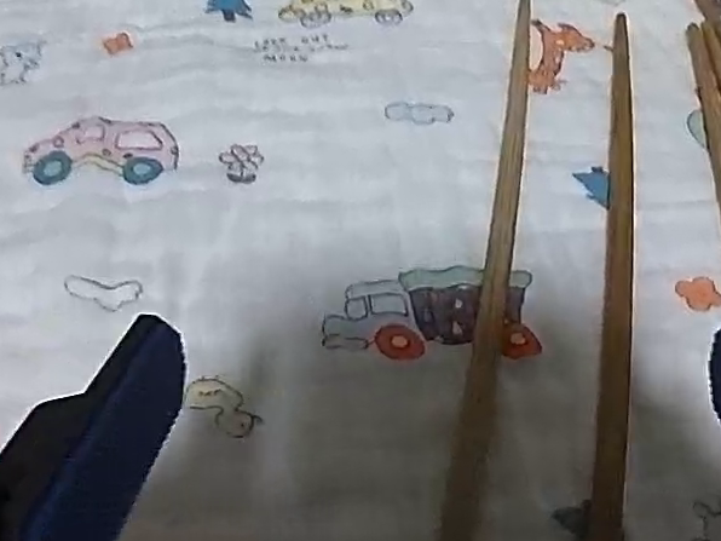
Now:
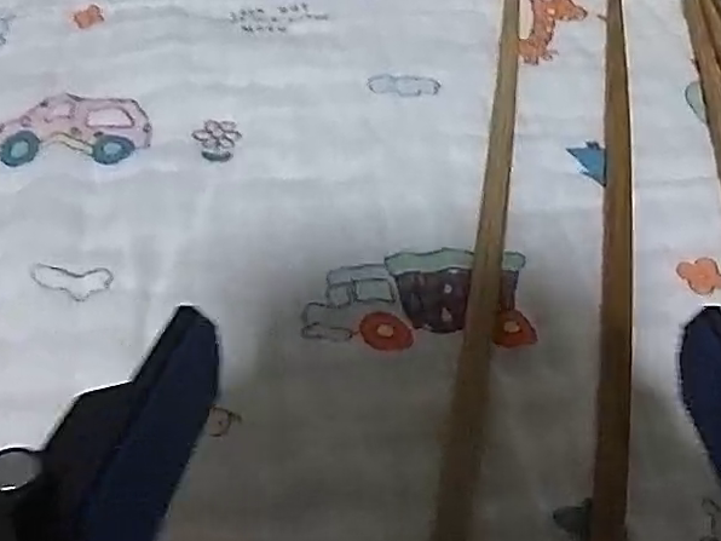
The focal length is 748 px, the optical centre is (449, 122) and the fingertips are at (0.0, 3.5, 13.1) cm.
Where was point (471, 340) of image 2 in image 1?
[479, 352]
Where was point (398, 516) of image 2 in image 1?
[409, 513]
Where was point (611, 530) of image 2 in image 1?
[608, 531]
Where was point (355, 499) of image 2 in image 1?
[368, 497]
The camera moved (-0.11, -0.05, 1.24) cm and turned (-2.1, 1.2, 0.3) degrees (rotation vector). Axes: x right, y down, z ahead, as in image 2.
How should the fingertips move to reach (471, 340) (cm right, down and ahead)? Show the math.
Match in image 1: (479, 352)
Lens distortion: small
Without the rotation = (479, 352) rotated by (2.1, -1.2, -0.3) degrees = (464, 322)
Shift in y = 322 - 340 = -18 px
Pixels from centre = 322 - 122 = 200 px
Depth = (focal length * move down - pixels from centre * move ahead) / shift = (748 * (-0.05) - 200 * 1.24) / (-18) = (-37.4 - 248) / (-18) = -285.4 / (-18) = 15.9 cm
Right of the camera = (x - centre x) * depth / focal length = (471 - 449) * 15.9 / 748 = 0.5 cm
Down from the camera = (y - centre y) * depth / focal length = (340 - 122) * 15.9 / 748 = 4.6 cm
From the fingertips = (right, down, depth) - fingertips = (0.5, 4.6, 15.9) - (0.0, 3.5, 13.1) = (0.5, 1.1, 2.8) cm
Would closing now pinch that exact spot? no
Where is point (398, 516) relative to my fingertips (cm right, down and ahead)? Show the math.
Match in image 1: (409, 513)
Lens distortion: large, but it mostly cancels out here
Without the rotation = (409, 513) rotated by (2.1, -1.2, -0.3) degrees = (396, 479)
Shift in y = 479 - 516 = -37 px
Pixels from centre = 479 - 122 = 357 px
Depth = (focal length * move down - pixels from centre * move ahead) / shift = (748 * (-0.05) - 357 * 1.24) / (-37) = (-37.4 - 442.68) / (-37) = -480.08 / (-37) = 13.0 cm
Right of the camera: about -1.0 cm
Down from the camera: about 7.6 cm
From the fingertips = (right, down, depth) - fingertips = (-1.0, 7.6, 13.0) - (0.0, 3.5, 13.1) = (-1.0, 4.1, -0.1) cm
Would closing now pinch that exact spot? no
